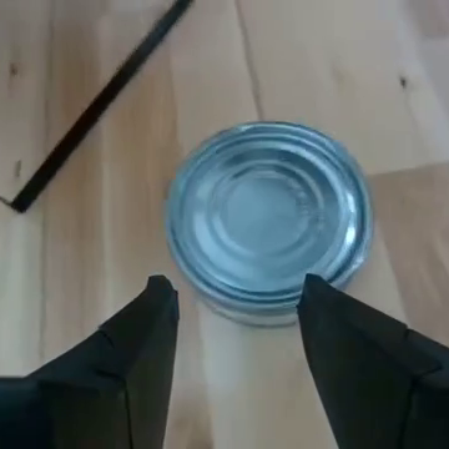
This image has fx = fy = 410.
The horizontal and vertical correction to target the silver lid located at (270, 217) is 1.8 cm right and 0.4 cm up.
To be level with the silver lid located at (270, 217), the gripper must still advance 5.7 cm.
